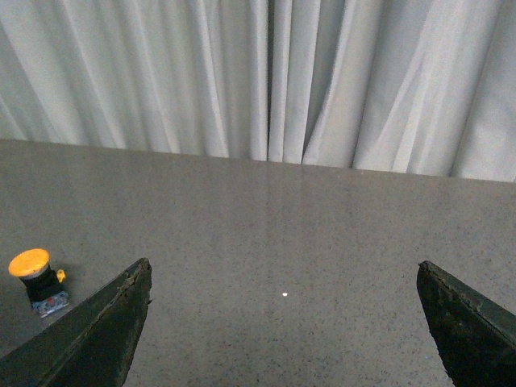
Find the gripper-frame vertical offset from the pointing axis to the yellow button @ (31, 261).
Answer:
Down: 159mm.
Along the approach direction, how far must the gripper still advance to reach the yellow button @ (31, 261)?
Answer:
Approximately 182mm.
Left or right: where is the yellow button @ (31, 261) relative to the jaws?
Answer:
Left.
